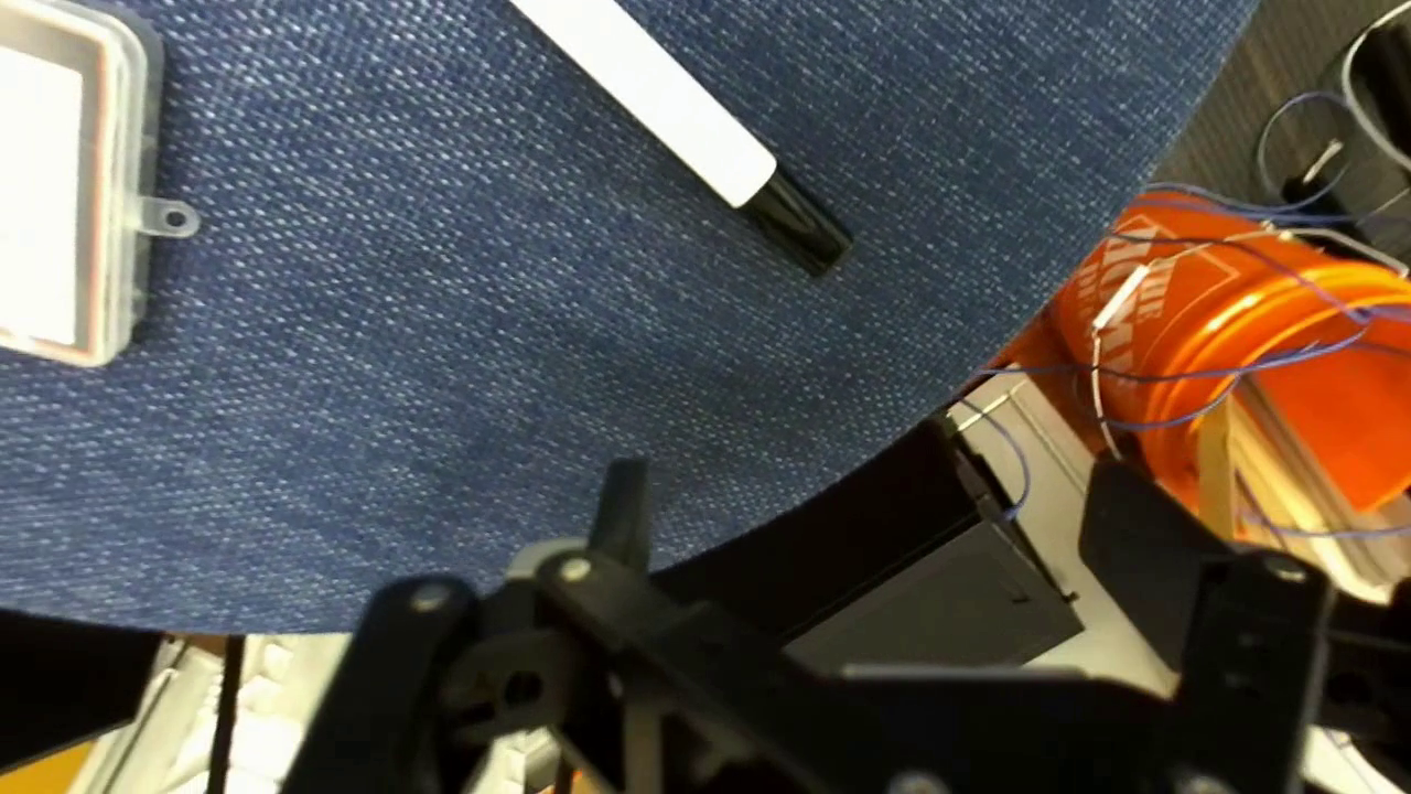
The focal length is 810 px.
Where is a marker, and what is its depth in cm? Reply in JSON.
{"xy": [644, 95], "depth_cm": 21.5}
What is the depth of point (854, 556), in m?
0.81
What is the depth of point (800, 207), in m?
0.24
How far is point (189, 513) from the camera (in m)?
0.28
